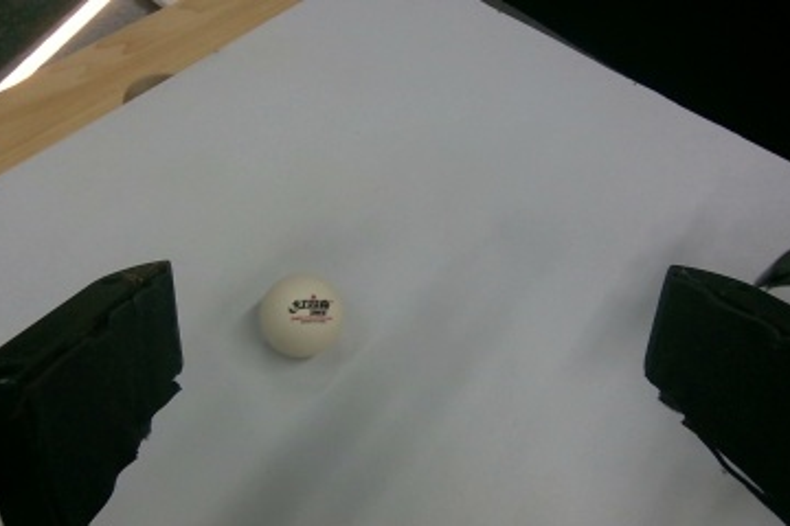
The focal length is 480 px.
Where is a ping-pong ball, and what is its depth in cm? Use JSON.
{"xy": [301, 305], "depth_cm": 21.3}
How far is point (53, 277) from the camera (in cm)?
25.2
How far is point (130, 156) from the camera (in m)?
0.295
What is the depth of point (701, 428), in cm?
7.7
